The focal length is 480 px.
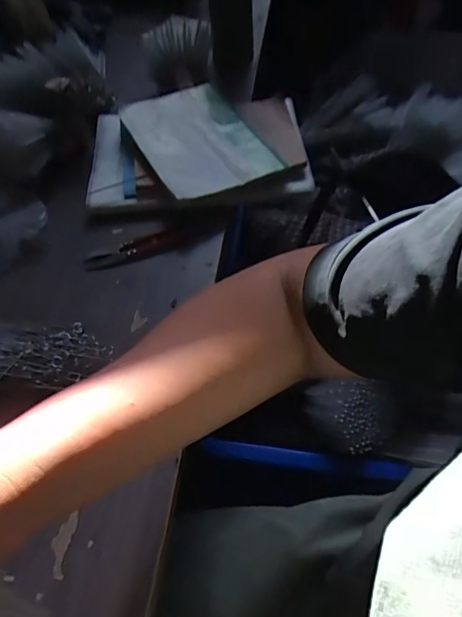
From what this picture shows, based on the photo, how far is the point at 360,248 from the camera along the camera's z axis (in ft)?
0.94

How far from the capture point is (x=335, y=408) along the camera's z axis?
0.50 metres

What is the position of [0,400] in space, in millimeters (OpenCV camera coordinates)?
(-195, 78, 409)

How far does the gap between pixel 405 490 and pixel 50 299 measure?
0.39m

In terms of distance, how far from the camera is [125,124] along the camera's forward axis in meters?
0.59

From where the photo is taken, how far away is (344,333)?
0.28m

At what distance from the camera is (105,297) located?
1.600 feet

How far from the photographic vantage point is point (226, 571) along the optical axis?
416 mm

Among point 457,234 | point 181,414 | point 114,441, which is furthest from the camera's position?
point 181,414

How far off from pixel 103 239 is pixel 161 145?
0.14 m

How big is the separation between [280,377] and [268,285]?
6.2 cm

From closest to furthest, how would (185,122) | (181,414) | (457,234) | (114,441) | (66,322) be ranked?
(457,234) < (114,441) < (181,414) < (66,322) < (185,122)

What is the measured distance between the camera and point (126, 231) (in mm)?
525

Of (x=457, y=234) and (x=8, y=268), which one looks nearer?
(x=457, y=234)

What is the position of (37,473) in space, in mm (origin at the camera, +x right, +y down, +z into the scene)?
(-93, 80, 233)

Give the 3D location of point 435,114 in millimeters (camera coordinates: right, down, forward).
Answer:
(332, -313, 782)

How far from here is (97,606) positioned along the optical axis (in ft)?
1.04

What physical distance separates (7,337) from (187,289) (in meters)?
0.17

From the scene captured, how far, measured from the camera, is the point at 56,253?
51.8 cm

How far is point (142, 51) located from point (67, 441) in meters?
0.58

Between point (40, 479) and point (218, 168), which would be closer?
point (40, 479)

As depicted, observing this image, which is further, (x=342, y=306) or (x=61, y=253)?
(x=61, y=253)

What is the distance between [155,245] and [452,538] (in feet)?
1.29
